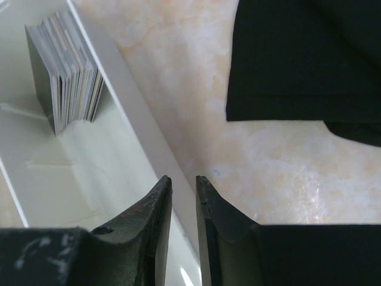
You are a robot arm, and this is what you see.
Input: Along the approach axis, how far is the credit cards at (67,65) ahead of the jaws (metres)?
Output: 0.08 m
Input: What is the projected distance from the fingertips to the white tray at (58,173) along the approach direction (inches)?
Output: 2 in
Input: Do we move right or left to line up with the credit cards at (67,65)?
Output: left
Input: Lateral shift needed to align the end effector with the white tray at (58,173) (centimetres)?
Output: left by 12 cm
